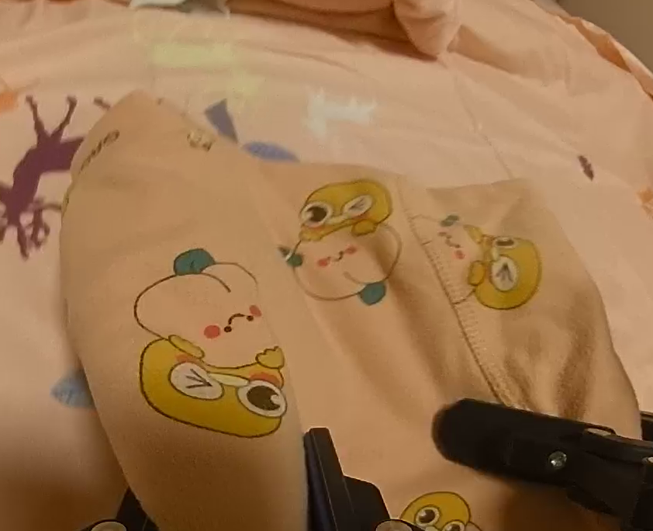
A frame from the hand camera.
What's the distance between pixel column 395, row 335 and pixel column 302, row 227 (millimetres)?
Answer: 53 mm
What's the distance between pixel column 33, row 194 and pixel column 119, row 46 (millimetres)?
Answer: 148 mm
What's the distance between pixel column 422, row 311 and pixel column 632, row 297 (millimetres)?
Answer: 240 mm
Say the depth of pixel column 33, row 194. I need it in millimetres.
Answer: 183 mm
